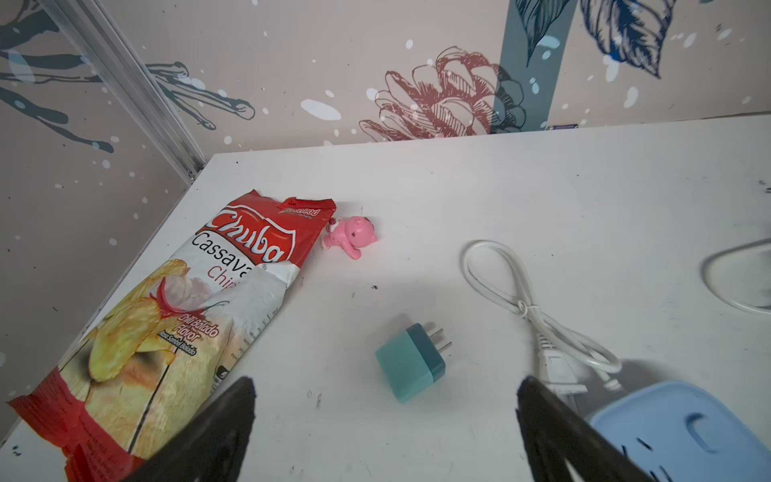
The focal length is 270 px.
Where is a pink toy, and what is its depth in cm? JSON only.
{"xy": [351, 231], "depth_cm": 30.2}
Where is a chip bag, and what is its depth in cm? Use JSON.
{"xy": [129, 385], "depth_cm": 20.2}
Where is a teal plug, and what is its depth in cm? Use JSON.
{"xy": [408, 357], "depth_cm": 21.8}
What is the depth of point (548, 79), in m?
0.402
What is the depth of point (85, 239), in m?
0.368
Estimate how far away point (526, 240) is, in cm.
30.3
